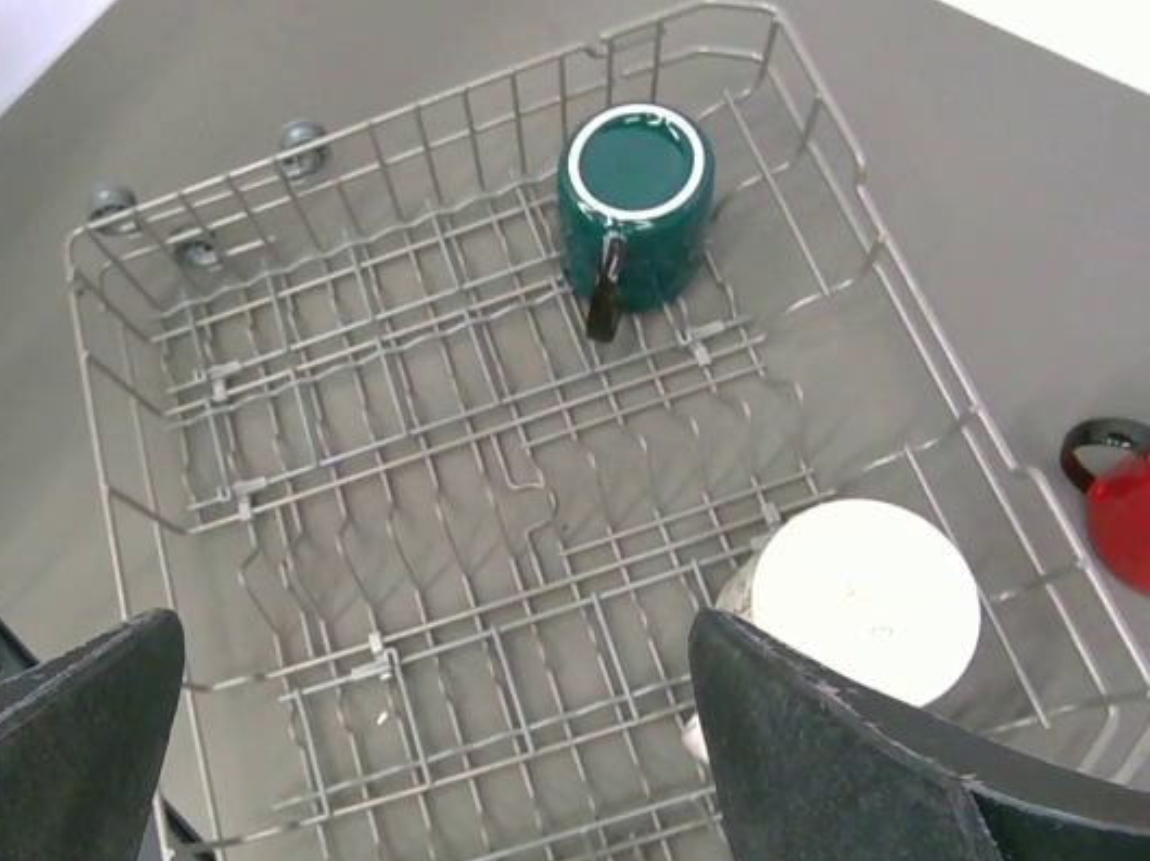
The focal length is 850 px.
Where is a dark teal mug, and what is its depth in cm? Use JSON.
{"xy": [636, 172], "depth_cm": 44.5}
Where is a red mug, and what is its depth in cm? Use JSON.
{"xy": [1118, 493], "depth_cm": 41.1}
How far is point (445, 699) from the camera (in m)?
0.471
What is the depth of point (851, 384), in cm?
49.0
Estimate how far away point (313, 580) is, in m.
0.508
